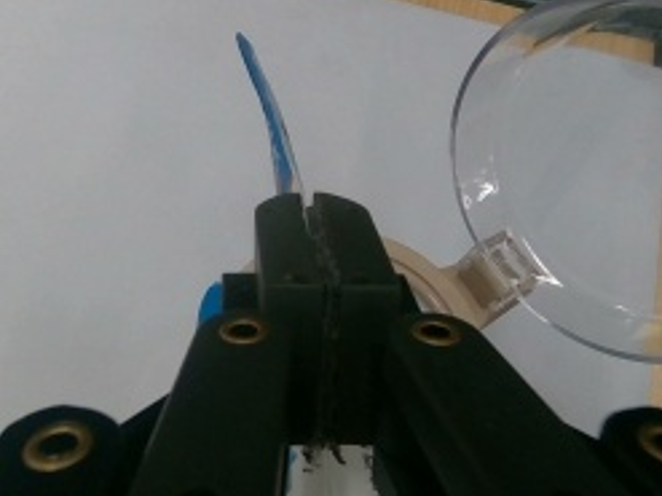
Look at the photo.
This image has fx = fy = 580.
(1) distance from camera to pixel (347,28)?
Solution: It's roughly 32.8 cm from the lens.
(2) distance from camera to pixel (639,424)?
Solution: It's roughly 7.0 cm from the lens.
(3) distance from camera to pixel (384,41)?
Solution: It's roughly 32.8 cm from the lens.
